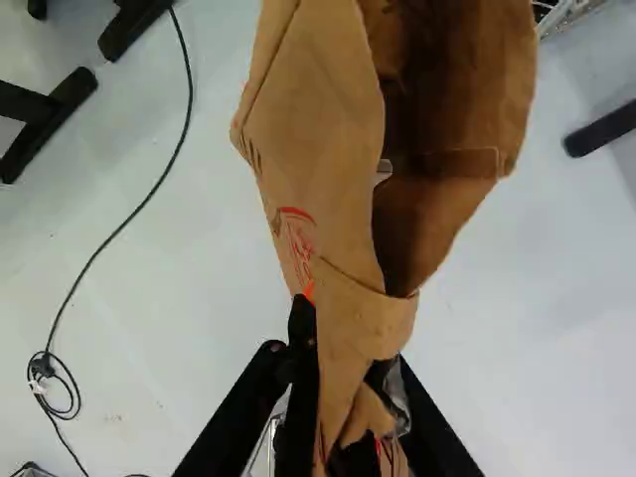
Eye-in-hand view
**Question:** From this vantage point, how far off is the surface at x=556, y=377? Use a full sentence.
**Answer:** In this image, the depth of the surface at x=556, y=377 is roughly 75.3 cm.

**Question:** From this vantage point, how far off is the surface at x=451, y=261? Use a full sentence.
**Answer:** In this image, the depth of the surface at x=451, y=261 is roughly 73.8 cm.

**Question:** From this vantage point, how far off is the surface at x=235, y=402? Use a full sentence.
**Answer:** In this image, the depth of the surface at x=235, y=402 is roughly 9.8 cm.

**Question:** From this vantage point, how far off is the surface at x=411, y=450? Use a full sentence.
**Answer:** In this image, the depth of the surface at x=411, y=450 is roughly 9.8 cm.

**Question:** From this vantage point, how far off is the surface at x=194, y=140? Use a full sentence.
**Answer:** In this image, the depth of the surface at x=194, y=140 is roughly 79.2 cm.

**Question:** From this vantage point, how far off is the surface at x=574, y=102? Use a full sentence.
**Answer:** In this image, the depth of the surface at x=574, y=102 is roughly 63.4 cm.

**Question:** Less than 42 cm between the lens and the surface at x=216, y=151?
**Answer:** no

